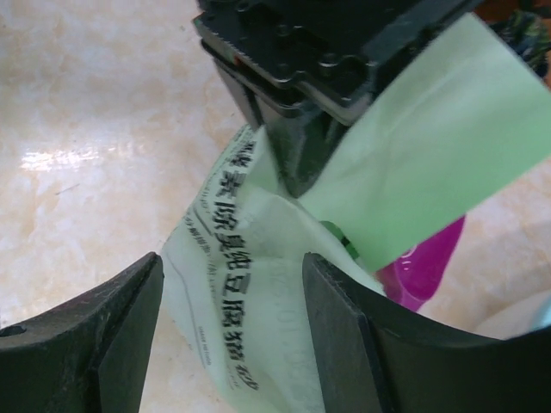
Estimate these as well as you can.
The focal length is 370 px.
(1) How far must the arm move sideways so the gripper is aligned with the purple scoop (inches)? Round it. Return JSON. Use signs: + is right.
Solution: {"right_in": 6}
(2) Is the purple scoop beyond where the jaws end up after a 2 inches advance along their pointing direction? Return JSON.
Solution: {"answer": true}
